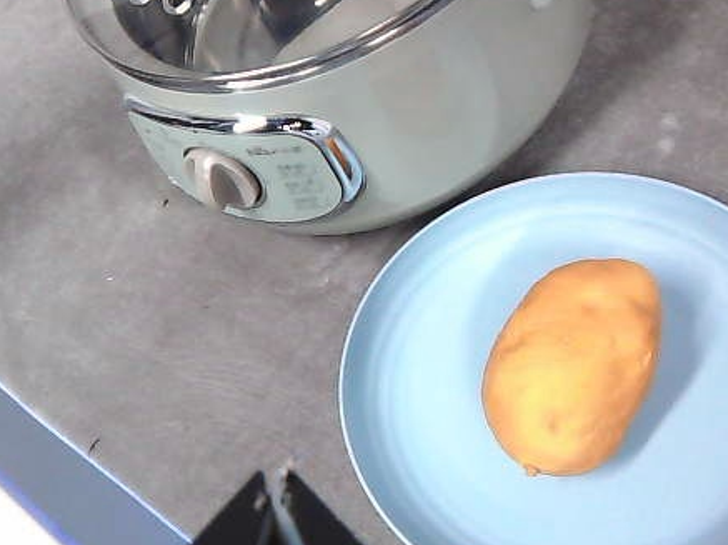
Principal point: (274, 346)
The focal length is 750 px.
Using the camera axes x right, y down, z forward, what are the x, y, z coordinates of the lid in centimeters? (-4.9, -18.5, 42.6)
Measured from the camera, what are the coordinates of the potato along x right, y down, z forward? Please use centimeters. (11.4, 0.4, 28.7)
